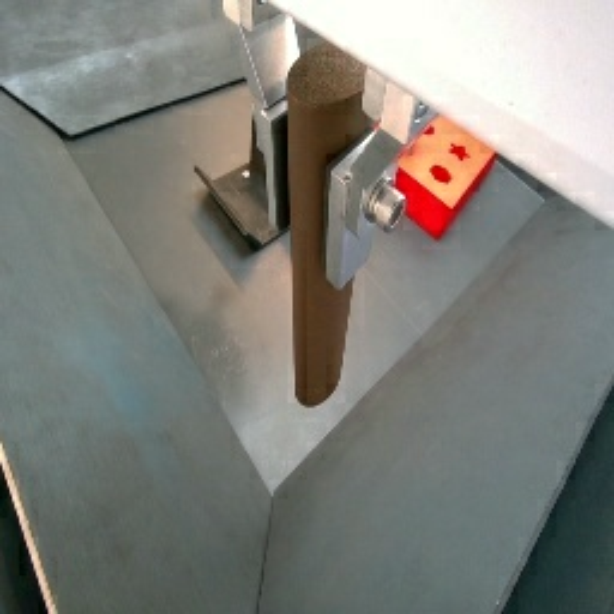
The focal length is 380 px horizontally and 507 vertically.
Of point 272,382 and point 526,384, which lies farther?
point 272,382

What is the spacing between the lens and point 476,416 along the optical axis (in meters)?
0.307

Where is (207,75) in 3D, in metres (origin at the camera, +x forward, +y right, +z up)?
(0.668, -0.166, 0.312)

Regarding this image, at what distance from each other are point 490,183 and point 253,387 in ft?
1.731

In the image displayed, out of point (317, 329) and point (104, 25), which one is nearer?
point (317, 329)

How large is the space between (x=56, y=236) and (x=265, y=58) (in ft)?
1.105

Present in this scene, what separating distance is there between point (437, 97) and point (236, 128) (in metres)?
0.612

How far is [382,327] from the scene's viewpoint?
478mm

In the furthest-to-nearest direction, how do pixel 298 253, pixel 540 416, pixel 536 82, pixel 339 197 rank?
pixel 540 416 → pixel 298 253 → pixel 339 197 → pixel 536 82

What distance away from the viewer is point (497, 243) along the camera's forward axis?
23.33 inches

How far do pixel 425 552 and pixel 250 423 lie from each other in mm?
208

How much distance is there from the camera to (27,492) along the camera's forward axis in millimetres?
200

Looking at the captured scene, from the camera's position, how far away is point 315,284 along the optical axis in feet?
0.543

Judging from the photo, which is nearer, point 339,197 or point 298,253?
point 339,197

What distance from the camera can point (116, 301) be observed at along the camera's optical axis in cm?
37.2

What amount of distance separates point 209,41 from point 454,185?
46.6cm

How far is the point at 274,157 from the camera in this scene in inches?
5.43

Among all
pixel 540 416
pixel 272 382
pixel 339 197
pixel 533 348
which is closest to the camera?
pixel 339 197

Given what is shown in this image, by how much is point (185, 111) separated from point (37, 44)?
0.213 metres

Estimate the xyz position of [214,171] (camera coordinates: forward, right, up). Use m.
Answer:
(0.575, -0.131, 0.156)

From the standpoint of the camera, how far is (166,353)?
37.5 cm

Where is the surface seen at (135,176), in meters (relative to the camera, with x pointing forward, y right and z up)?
(0.544, -0.240, 0.143)

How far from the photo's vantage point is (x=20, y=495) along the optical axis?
19.7cm
